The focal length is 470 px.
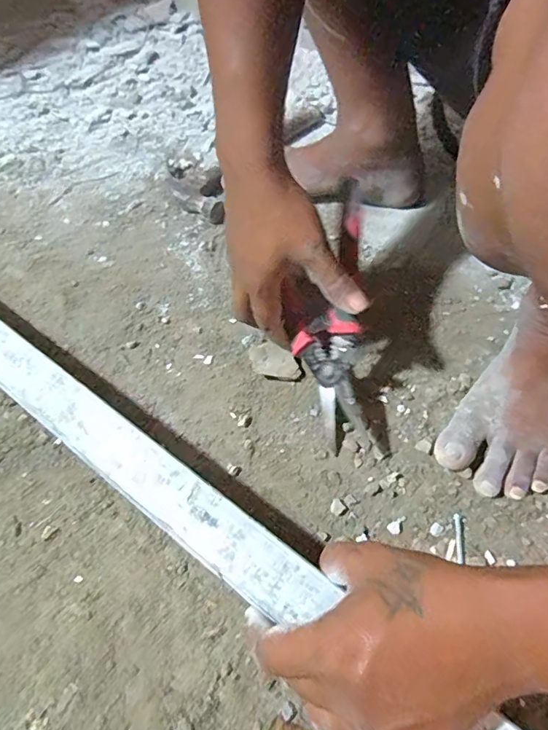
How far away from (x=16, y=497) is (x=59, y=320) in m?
0.173

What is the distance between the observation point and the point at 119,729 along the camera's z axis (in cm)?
27.8

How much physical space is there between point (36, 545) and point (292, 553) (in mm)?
188

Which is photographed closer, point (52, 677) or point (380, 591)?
point (380, 591)

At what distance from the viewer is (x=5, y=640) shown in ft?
0.993

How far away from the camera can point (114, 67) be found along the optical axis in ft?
2.442

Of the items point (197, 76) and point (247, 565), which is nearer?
point (247, 565)

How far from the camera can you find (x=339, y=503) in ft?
1.167

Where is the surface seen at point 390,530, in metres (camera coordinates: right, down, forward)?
(0.084, 0.119, 0.344)

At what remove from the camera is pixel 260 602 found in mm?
268

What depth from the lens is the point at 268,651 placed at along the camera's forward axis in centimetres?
23.6

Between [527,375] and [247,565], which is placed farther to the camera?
[527,375]

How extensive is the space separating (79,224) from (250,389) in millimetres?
296

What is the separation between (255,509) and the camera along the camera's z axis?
0.355 metres

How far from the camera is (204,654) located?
0.988ft

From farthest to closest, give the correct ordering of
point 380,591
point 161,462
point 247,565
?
point 161,462 → point 247,565 → point 380,591

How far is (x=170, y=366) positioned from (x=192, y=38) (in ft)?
2.196

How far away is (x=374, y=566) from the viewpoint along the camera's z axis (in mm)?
241

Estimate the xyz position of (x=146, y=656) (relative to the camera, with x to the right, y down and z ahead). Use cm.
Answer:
(-8.0, 18.4, 30.0)

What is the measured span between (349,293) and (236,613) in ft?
0.754

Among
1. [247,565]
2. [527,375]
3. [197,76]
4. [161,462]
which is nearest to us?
[247,565]

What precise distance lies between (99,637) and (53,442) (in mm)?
151

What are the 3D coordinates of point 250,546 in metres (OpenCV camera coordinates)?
(-0.014, 0.108, 0.283)
